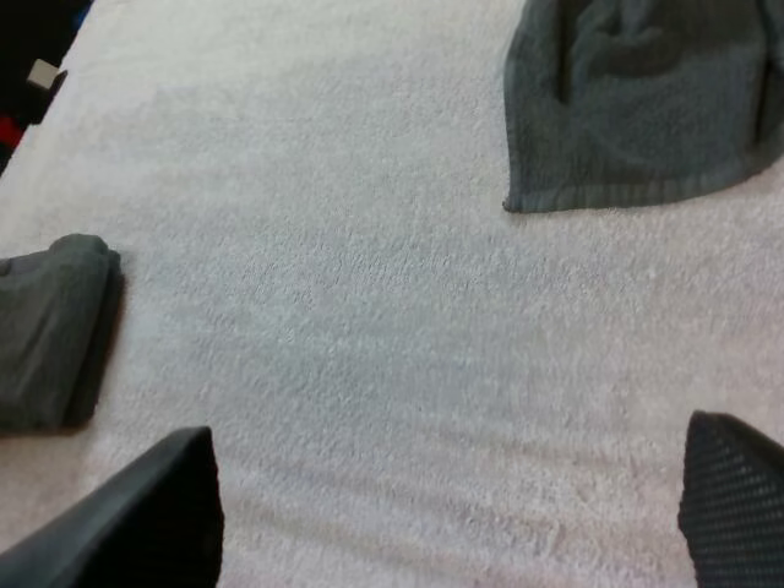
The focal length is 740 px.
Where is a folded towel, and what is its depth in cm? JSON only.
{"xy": [49, 332], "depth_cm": 54.1}
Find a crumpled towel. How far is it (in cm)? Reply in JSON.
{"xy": [643, 99], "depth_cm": 47.2}
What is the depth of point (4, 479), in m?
0.576
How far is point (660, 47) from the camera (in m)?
0.473
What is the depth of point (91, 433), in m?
0.559
